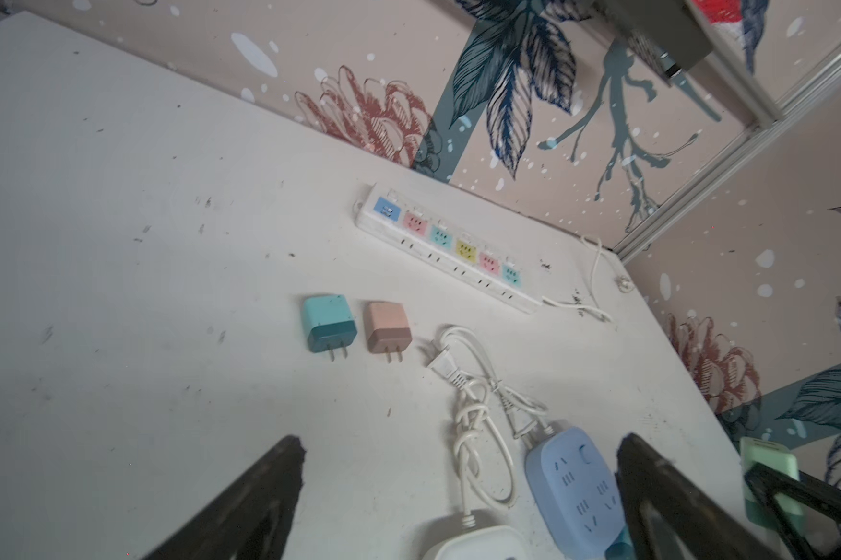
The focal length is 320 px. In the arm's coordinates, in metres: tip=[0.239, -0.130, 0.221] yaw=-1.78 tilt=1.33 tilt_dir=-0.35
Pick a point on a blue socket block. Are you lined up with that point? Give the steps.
Blue socket block: pixel (574, 487)
Where the gripper would land, going straight down: below the image
Error right in the image ≈ 0.245 m
Error up in the image ≈ 0.063 m
Image right, in the arm's axes = (cos(yaw), sin(yaw)) = (cos(-1.78), sin(-1.78)) = (-0.208, -0.978)
Image up, in the arm's axes = (-sin(yaw), cos(yaw)) = (0.978, -0.208)
Move = error right × image right + error up × image up = 0.245 × (-0.208, -0.978) + 0.063 × (0.978, -0.208) = (0.011, -0.253) m
New position = tip + move = (0.239, -0.130) + (0.011, -0.253) = (0.250, -0.383) m
Length of the move = √(0.011² + (-0.253)²) = 0.253 m
Lined up (within 0.02 m)? 0.253 ≥ 0.02, so no
